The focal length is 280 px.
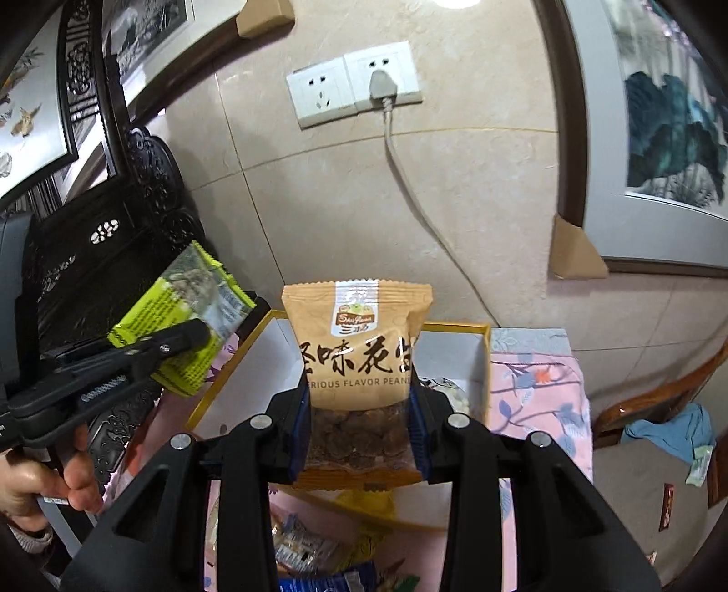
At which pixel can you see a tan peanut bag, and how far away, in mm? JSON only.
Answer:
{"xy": [357, 360], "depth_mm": 103}

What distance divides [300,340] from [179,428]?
19.05 inches

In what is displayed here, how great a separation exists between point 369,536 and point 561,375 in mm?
348

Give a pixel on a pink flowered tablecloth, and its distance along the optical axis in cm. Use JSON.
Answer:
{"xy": [537, 392], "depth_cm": 33.4}

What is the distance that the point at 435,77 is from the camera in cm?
25.5

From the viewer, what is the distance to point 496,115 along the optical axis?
0.263 metres

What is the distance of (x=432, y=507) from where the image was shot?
252 mm

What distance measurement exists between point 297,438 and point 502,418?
0.346m

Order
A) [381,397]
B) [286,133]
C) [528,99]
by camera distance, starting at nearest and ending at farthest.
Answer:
[381,397]
[528,99]
[286,133]

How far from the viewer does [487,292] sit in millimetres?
426

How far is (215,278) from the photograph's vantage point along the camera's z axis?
0.193 meters

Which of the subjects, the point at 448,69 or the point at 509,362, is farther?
the point at 509,362

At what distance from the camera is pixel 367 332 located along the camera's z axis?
0.107 m

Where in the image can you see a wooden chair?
[660, 419]

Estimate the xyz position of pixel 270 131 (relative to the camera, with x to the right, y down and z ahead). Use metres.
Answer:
(-0.138, -0.252, 0.353)

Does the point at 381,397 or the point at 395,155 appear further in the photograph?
the point at 395,155

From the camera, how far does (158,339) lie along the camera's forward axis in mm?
134

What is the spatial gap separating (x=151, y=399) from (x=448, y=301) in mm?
571

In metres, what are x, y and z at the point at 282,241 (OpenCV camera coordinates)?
(-0.140, -0.102, 0.479)

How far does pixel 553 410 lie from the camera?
0.301 meters
